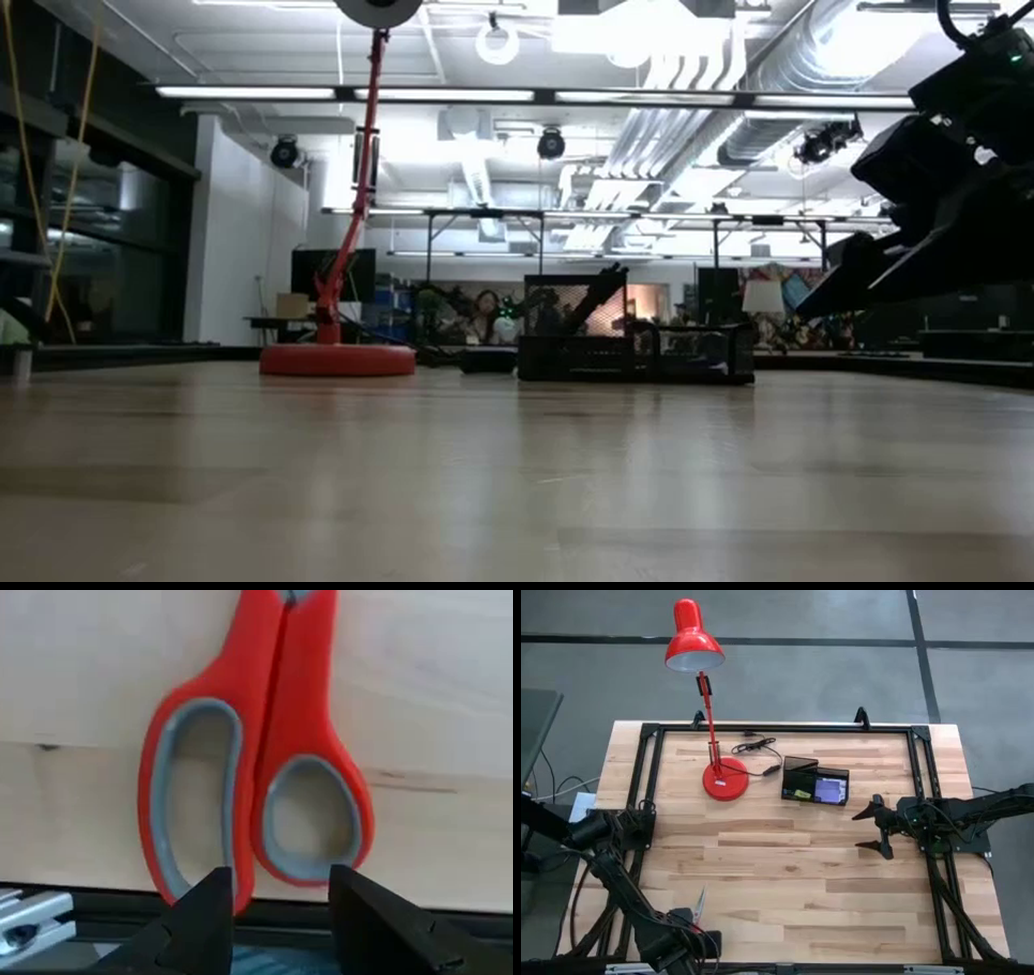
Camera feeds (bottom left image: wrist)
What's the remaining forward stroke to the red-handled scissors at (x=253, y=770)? 1.2 in
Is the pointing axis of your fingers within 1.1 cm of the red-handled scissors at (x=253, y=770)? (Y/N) N
